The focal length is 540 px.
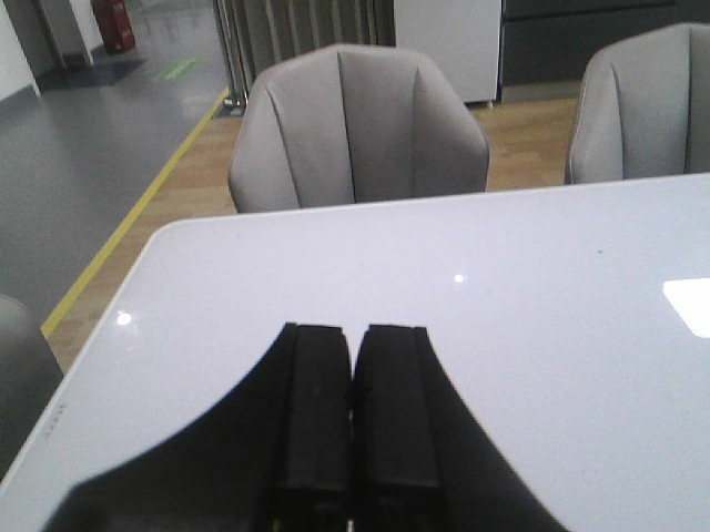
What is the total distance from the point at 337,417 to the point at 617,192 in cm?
80.7

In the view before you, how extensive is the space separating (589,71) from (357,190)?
485mm

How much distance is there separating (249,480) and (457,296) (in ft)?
1.907

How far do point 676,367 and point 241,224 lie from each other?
590 mm

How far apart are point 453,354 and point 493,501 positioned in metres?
0.500

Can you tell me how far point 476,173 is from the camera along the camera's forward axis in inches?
40.30

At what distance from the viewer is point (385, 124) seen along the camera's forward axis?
3.551ft

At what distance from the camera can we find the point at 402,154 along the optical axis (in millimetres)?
1091

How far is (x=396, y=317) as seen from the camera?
612 millimetres

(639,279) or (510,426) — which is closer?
(510,426)

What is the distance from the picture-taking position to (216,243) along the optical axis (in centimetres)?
79.2

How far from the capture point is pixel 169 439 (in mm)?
75

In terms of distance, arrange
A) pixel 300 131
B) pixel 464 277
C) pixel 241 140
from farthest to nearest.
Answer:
pixel 300 131 → pixel 241 140 → pixel 464 277

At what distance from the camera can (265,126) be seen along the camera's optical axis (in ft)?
3.382

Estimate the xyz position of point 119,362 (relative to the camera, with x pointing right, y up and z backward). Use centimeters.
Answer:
(-25.9, -13.3, -59.9)

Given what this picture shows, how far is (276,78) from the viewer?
105.3 centimetres

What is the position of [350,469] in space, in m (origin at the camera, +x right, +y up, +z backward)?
(-0.001, -0.032, -0.076)

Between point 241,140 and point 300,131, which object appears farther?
point 300,131

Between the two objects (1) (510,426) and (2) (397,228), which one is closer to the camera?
(1) (510,426)

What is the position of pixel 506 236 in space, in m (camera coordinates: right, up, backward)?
(0.201, 0.006, -0.726)

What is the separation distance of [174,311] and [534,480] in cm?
44.3

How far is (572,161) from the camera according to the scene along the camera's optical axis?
0.905 meters

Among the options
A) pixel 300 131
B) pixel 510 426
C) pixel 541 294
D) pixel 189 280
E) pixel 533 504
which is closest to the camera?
pixel 533 504
